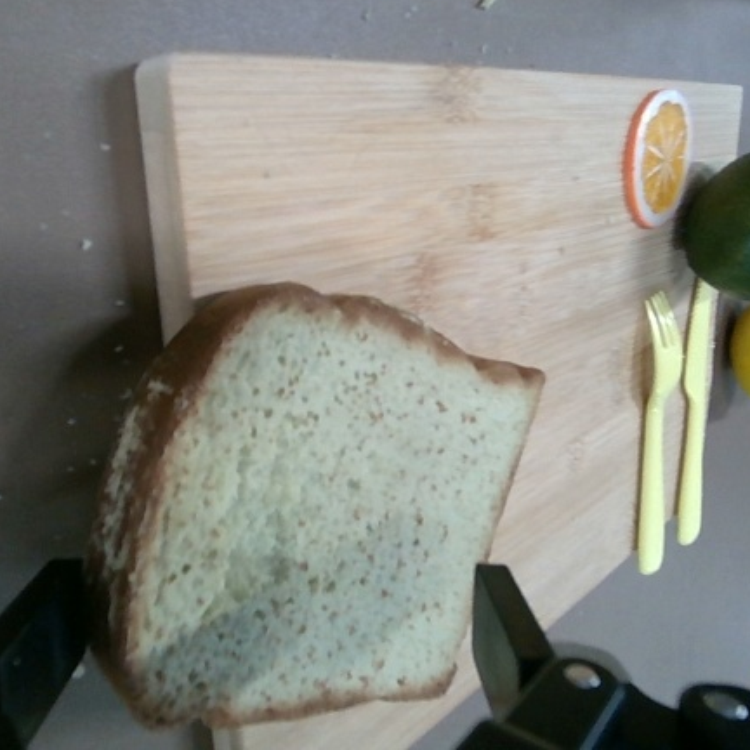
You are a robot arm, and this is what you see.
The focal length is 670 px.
the wooden cutting board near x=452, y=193 relative to gripper (meters)	right: 0.05 / up: 0.10 / forward: 0.06
the narrower bread slice camera depth (meters)	0.16
